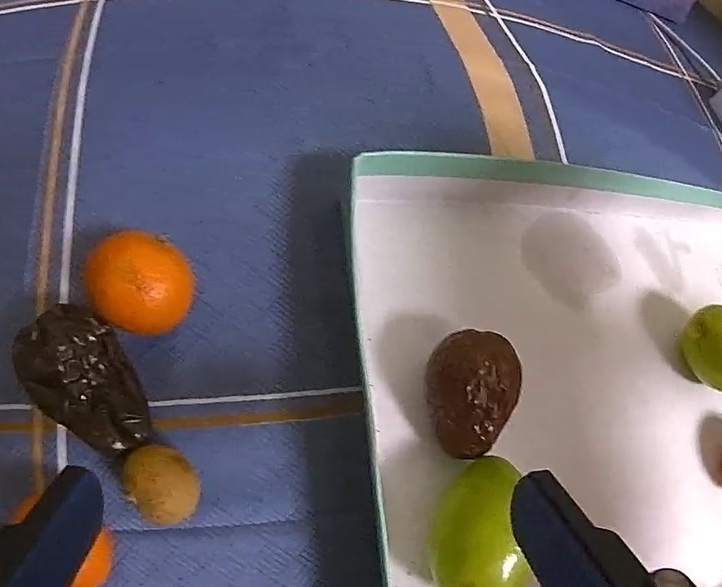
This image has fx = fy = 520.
The camera is separated from pixel (39,579) by 66 mm.
From where the picture was taken, pixel (249,527) is about 159 mm away.
Between pixel (570,196) and pixel (92,568), the one that comes first in depth is pixel (92,568).
Between pixel (92,568) and pixel (260,531), the distance is 59 mm.
The range from the camera to pixel (646,190) is 236 mm.
